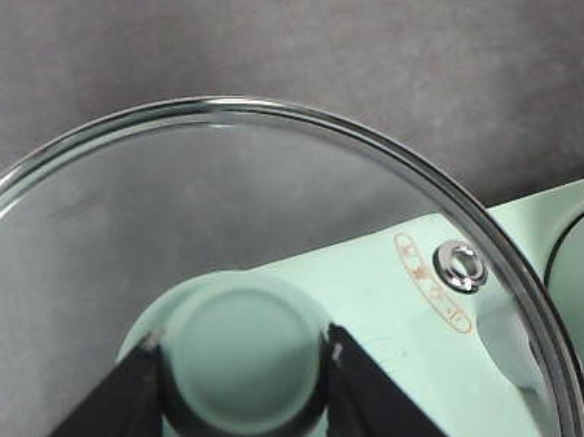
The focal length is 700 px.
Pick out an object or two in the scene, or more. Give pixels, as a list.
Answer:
- lid [48, 328]

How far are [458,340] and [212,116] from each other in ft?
0.271

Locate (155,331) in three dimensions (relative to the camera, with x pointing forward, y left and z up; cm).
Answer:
(11.5, 2.3, -1.9)

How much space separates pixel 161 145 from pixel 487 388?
0.100m

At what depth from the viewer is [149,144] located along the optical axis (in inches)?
7.00

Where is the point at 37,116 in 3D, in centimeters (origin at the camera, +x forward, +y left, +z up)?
(47.3, 17.6, 7.1)

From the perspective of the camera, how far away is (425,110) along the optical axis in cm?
49.7

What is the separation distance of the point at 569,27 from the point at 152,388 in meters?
0.516

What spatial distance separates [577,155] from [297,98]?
19.4 cm

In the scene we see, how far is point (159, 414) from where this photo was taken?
3.99 inches

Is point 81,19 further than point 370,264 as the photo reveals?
Yes

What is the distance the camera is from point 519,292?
17.2cm

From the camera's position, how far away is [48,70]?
1.601 ft

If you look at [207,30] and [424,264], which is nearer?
[424,264]

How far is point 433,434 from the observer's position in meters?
0.089

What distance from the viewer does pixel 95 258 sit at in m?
0.191

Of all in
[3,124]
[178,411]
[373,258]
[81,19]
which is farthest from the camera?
[81,19]

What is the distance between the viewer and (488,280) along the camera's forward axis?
0.174 m
